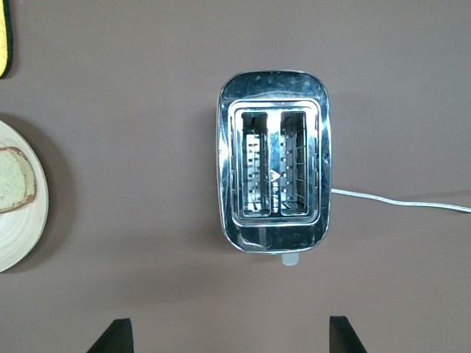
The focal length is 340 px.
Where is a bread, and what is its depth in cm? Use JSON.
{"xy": [4, 173], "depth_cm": 57.5}
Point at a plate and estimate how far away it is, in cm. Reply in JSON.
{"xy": [6, 236], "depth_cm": 60.5}
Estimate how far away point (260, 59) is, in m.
0.60
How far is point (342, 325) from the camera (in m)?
0.14
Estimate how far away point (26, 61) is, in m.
0.59
